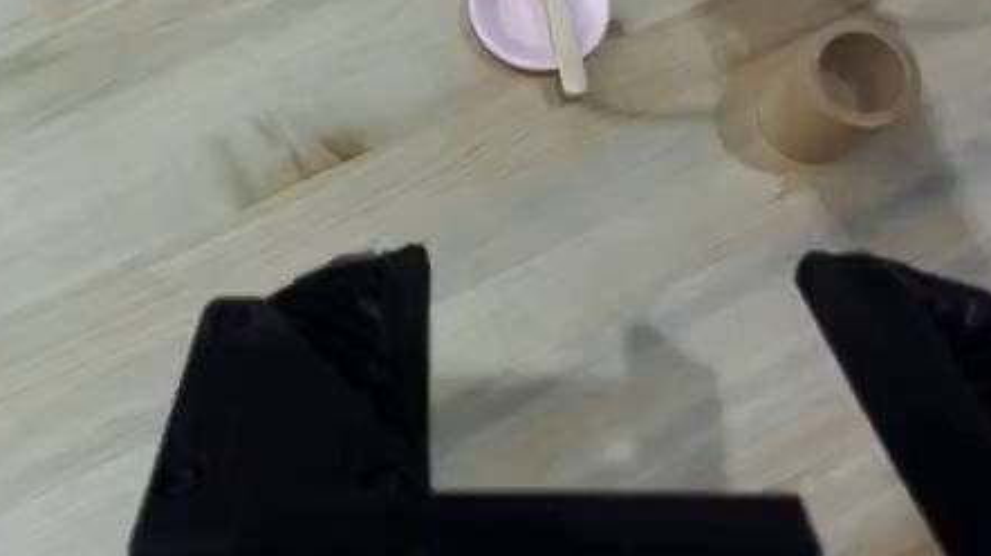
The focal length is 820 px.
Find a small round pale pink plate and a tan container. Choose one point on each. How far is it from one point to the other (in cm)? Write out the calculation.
Small round pale pink plate: pixel (507, 19), depth ≈ 46.6 cm
Tan container: pixel (835, 97), depth ≈ 44.3 cm
Gap across the image ≈ 18.2 cm
Depth gap = 46.6 - 44.3 = 2.3 cm
Straight-line distance = √(gap across the image² + depth gap²) = √(18.2² + 2.3²) = 18.3 cm
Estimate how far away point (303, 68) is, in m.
0.46
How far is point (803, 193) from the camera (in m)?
0.45
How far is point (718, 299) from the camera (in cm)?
43.3
